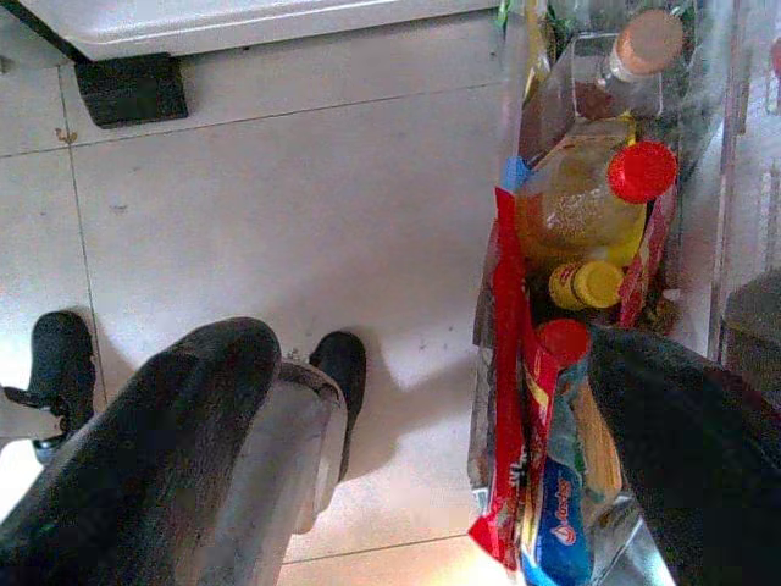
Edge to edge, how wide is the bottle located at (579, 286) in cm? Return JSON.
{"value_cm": 2.6}
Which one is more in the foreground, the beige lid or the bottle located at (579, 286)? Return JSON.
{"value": "beige lid"}
